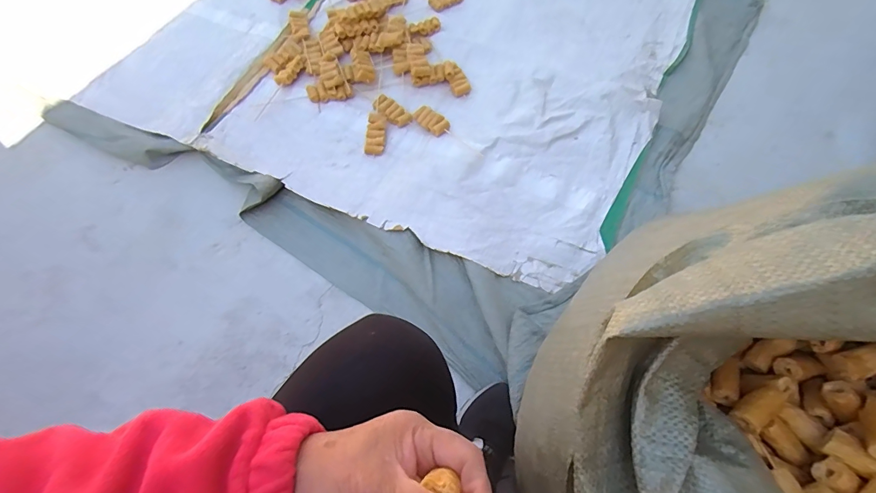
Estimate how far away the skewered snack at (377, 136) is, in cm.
93.6
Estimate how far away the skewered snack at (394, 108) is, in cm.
96.9
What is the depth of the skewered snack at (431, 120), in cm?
93.5
